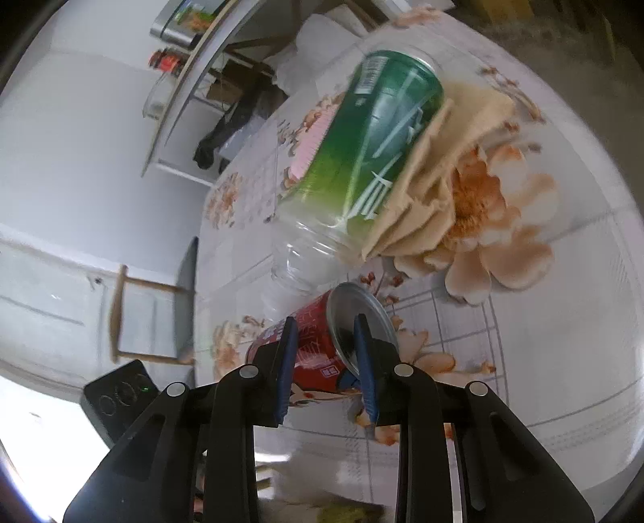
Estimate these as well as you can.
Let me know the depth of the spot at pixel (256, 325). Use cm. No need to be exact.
I'd estimate 25 cm.
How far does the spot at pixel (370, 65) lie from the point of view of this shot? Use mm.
Looks like 117 mm.
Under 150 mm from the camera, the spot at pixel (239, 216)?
no
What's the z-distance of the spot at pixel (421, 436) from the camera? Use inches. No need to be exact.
That's 2 in.
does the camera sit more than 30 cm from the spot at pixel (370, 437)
no
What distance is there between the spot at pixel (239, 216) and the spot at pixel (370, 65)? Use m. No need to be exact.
~0.29 m
